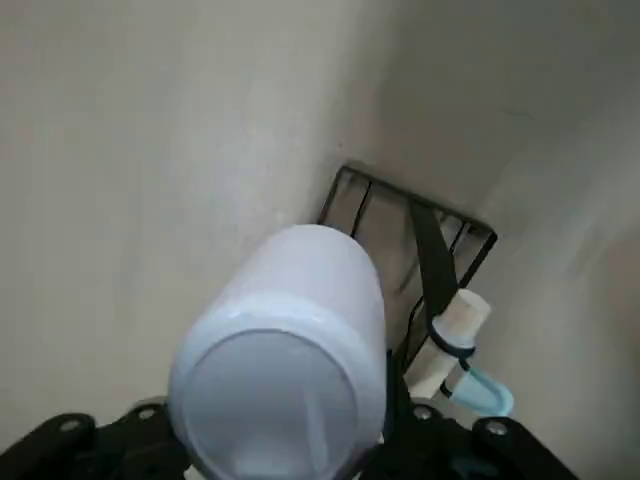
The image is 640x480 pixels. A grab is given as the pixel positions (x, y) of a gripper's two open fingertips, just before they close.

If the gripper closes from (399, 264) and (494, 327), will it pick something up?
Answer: Yes

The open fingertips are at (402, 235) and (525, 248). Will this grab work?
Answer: No

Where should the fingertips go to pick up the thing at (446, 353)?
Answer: [[389, 295], [491, 317]]

